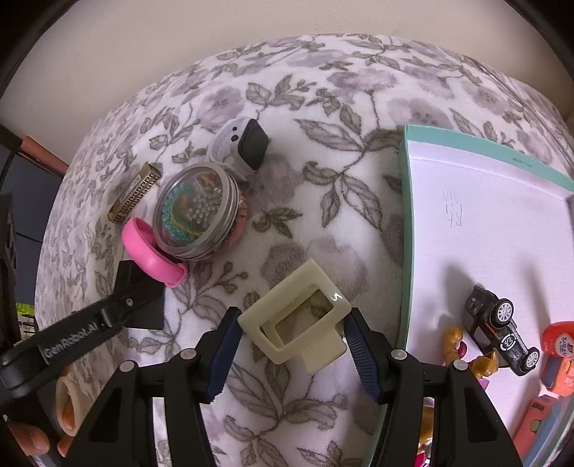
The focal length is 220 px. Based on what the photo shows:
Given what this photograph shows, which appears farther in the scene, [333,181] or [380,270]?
[333,181]

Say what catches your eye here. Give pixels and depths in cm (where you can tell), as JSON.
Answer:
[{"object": "black block", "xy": [147, 316], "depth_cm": 14.7}, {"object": "teal-rimmed white tray", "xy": [405, 216]}, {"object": "black toy car", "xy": [499, 323]}]

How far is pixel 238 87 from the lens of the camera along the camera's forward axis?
8.02 inches

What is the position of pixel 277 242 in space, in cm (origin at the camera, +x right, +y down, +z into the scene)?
(-0.9, -0.7, 14.7)

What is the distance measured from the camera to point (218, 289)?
0.493 feet

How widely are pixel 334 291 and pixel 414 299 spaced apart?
2.14 inches

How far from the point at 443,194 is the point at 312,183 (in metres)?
0.095

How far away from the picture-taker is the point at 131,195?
186 millimetres

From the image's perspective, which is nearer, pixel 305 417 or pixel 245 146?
pixel 305 417

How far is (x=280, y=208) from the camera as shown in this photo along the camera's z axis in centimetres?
15.2

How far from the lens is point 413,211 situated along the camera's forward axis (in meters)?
0.097

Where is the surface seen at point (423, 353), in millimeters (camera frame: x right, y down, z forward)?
(79, 60, 105)

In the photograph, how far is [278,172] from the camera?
0.160m

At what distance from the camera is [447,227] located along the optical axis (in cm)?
11.7

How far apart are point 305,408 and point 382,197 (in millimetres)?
147

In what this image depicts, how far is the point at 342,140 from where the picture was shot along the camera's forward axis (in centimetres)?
15.3

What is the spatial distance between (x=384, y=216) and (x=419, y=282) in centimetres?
4.7

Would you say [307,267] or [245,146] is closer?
[307,267]
